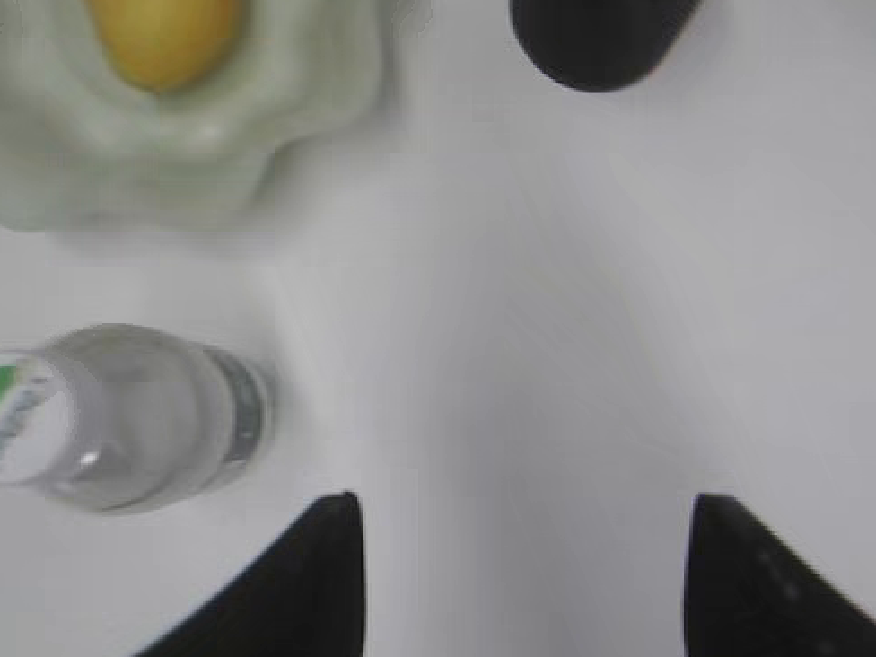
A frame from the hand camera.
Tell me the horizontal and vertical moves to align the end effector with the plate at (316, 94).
left: 7.9 cm / up: 3.4 cm
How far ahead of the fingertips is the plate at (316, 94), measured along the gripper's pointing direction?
approx. 25.9 cm
